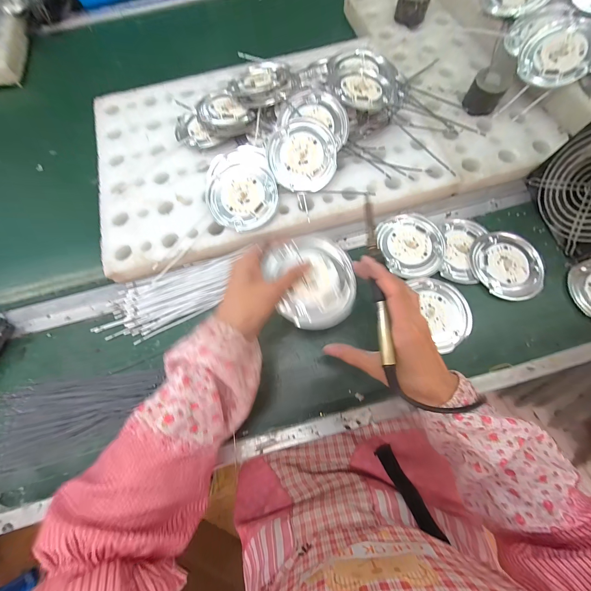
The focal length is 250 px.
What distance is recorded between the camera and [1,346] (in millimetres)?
358

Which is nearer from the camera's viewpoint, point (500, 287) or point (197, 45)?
point (500, 287)

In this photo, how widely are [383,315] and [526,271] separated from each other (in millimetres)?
283

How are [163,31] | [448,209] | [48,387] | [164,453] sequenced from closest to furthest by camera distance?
[164,453] < [48,387] < [448,209] < [163,31]

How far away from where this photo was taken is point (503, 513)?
0.817 feet

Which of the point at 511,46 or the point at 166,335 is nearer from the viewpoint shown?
the point at 166,335

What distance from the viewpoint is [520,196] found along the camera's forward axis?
0.41 meters

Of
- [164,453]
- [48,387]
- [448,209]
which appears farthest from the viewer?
[448,209]

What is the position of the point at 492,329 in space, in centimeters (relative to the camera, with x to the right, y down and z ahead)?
(27.0, 4.7, 34.8)

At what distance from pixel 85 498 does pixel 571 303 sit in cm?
59.0

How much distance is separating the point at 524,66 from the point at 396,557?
2.288 feet

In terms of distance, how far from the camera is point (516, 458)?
0.781 feet

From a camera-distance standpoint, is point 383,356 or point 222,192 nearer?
point 383,356

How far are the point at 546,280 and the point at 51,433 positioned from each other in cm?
70.8

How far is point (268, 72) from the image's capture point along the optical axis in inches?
16.66

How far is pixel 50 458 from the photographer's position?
0.32 m

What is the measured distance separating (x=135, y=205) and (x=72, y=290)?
16.4 cm

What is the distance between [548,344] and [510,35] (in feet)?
1.71

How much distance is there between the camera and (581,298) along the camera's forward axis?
35.5cm

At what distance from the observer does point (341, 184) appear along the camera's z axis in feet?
1.29

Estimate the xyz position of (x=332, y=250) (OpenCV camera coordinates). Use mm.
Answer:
(44, -52, 299)

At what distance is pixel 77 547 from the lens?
187 millimetres

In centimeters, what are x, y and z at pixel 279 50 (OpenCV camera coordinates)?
(-4.3, -66.3, 68.7)
